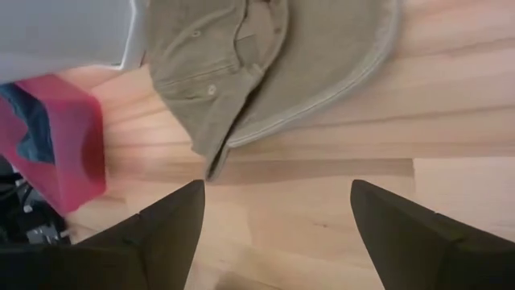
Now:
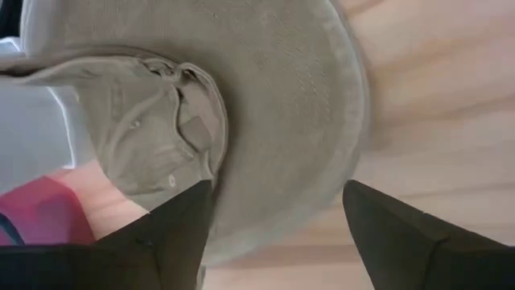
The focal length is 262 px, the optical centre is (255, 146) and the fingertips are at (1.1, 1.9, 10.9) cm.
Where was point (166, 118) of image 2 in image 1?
[227, 32]
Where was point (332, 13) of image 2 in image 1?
out of view
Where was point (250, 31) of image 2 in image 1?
out of view
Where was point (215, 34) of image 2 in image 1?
out of view
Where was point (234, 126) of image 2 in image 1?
[287, 40]
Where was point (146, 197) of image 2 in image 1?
[181, 104]
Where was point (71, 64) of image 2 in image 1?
out of view
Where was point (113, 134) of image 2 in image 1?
[171, 42]
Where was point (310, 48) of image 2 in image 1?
out of view
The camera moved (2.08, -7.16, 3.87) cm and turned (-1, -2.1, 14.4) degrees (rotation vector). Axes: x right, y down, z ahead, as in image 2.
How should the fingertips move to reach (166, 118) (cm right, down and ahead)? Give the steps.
Same point in image 1: (227, 32)
Lens distortion: small
Without the rotation = (227, 32) rotated by (1, 2.1, -14.4) degrees = (208, 37)
Shift in y = 37 - 118 = -81 px
Pixels from centre = 37 - 146 = -109 px
Depth = (focal length * move down - pixels from centre * move ahead) / shift = (262 * (-7.16) - (-109) * 3.87) / (-81) = (-1875.92 - (-421.83)) / (-81) = -1454.09 / (-81) = 18.0 cm
Right of the camera = (x - centre x) * depth / focal length = (166 - 255) * 18.0 / 262 = -6.1 cm
Down from the camera = (y - centre y) * depth / focal length = (118 - 146) * 18.0 / 262 = -1.9 cm
From the fingertips = (right, down, depth) - fingertips = (-6.1, -1.9, 18.0) - (1.1, 1.9, 10.9) = (-7.2, -3.8, 7.1) cm
Between the fingers? no
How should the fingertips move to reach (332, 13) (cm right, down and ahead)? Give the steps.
Same point in image 1: out of view, so can't triangulate
Depth ≈ 10.9 cm
Right of the camera = (x - centre x) * depth / focal length = (332 - 255) * 10.9 / 262 = 3.2 cm
Down from the camera = (y - centre y) * depth / focal length = (13 - 146) * 10.9 / 262 = -5.5 cm
From the fingertips = (right, down, depth) - fingertips = (3.2, -5.5, 10.9) - (1.1, 1.9, 10.9) = (2.1, -7.4, 0.0) cm
Between the fingers? no
